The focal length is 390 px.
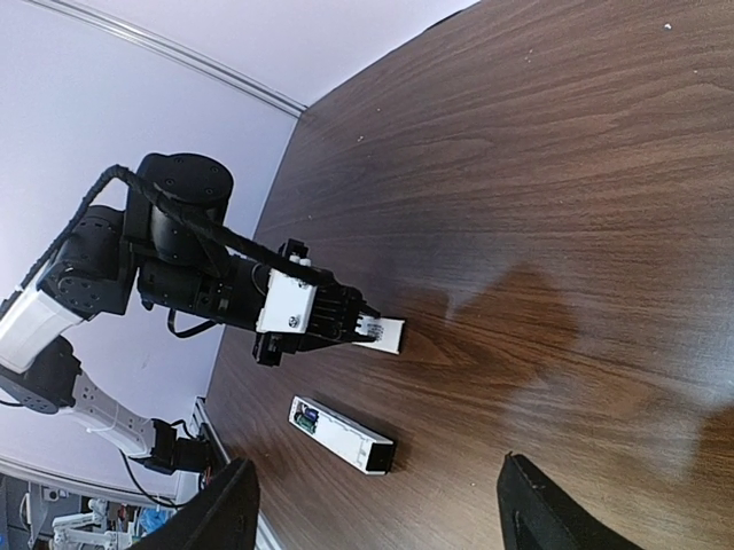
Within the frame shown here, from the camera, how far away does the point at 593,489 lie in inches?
6.40

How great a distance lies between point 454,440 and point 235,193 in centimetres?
74.9

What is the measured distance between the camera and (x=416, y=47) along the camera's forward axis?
490mm

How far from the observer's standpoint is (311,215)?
0.58m

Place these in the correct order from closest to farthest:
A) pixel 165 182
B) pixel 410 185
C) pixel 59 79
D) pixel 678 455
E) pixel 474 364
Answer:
pixel 678 455 → pixel 165 182 → pixel 474 364 → pixel 410 185 → pixel 59 79

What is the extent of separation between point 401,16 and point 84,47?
2.326 ft

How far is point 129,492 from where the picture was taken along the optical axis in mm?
691

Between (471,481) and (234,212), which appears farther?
(234,212)

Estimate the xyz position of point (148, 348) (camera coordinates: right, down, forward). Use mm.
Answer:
(-488, 167, 741)

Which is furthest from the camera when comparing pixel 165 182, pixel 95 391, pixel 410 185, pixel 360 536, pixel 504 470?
pixel 95 391

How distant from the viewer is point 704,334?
14.3 centimetres

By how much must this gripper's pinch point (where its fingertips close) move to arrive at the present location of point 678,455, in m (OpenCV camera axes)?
(0.147, 0.035, 0.042)

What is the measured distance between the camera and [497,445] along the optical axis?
8.75 inches

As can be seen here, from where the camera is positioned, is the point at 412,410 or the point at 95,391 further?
the point at 95,391

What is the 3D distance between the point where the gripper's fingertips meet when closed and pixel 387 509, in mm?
226

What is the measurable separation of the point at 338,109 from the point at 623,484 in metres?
0.67

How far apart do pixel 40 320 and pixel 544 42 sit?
51.9cm

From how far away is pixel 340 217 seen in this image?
497 mm

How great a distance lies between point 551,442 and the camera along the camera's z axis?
0.19m

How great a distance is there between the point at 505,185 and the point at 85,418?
1.888ft

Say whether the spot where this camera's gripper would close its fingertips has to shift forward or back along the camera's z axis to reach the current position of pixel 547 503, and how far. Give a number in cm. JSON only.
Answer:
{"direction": "back", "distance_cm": 2.7}

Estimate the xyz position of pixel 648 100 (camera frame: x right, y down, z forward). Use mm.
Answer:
(186, -116, 198)

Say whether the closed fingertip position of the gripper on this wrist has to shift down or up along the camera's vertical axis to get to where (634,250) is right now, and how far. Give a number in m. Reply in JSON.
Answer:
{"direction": "up", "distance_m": 0.067}

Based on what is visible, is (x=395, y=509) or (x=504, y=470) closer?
(x=504, y=470)

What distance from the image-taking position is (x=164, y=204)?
0.673ft

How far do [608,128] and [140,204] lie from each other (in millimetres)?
319

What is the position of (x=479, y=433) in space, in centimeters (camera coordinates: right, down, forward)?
(7.1, 10.6, 23.5)
